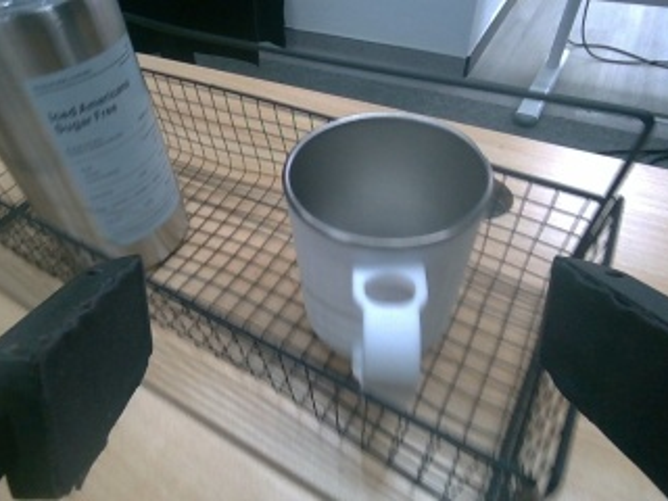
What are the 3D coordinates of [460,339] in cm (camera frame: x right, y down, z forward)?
(6.9, 4.8, 25.3)

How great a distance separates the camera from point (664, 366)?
0.069 metres

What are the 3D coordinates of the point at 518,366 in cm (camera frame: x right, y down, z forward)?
(9.6, 6.0, 24.2)

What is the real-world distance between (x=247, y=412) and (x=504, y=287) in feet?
0.538

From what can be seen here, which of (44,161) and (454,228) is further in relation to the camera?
(44,161)

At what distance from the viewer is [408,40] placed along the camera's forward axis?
172.6 cm

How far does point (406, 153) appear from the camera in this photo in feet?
0.752

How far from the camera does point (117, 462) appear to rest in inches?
8.39

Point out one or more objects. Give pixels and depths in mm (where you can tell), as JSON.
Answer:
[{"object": "mug", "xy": [385, 209], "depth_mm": 248}, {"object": "basket wall", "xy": [261, 345]}, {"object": "tumbler", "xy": [92, 136], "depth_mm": 217}]

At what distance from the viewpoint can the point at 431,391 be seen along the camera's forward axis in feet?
0.766

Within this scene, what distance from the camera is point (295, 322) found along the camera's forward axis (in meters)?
0.262

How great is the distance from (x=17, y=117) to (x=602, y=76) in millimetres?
1921

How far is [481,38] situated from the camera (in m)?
1.756

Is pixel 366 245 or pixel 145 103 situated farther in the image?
pixel 145 103

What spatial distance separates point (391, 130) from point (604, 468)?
183 millimetres

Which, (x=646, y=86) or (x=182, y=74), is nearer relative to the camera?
(x=182, y=74)

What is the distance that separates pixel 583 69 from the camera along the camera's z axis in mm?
1705

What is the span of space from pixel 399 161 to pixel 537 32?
2048mm
